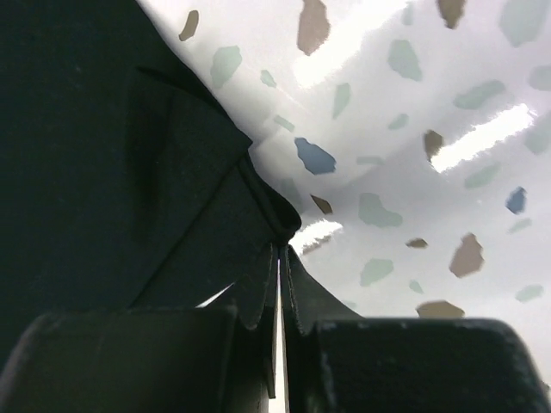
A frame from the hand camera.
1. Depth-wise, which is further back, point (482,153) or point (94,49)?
point (94,49)
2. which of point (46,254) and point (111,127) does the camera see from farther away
point (46,254)
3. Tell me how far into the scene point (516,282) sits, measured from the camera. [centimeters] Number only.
15.0
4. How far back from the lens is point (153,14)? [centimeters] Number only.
14.6
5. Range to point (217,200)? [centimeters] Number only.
16.6
